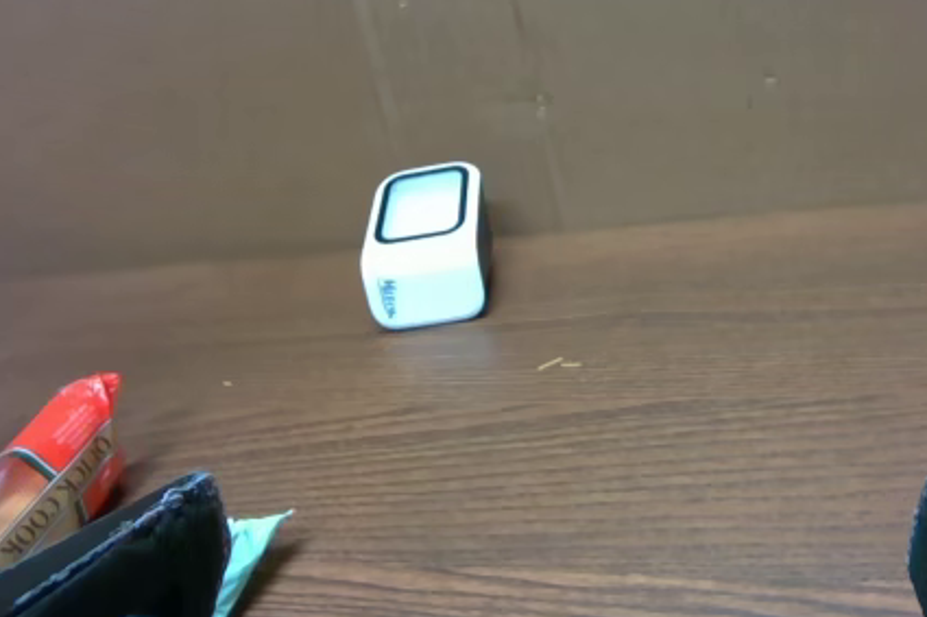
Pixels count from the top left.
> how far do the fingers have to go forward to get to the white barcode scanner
40.6 centimeters
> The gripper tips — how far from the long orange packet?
38.3 centimeters
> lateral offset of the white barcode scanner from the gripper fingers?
Left 10.4 centimeters
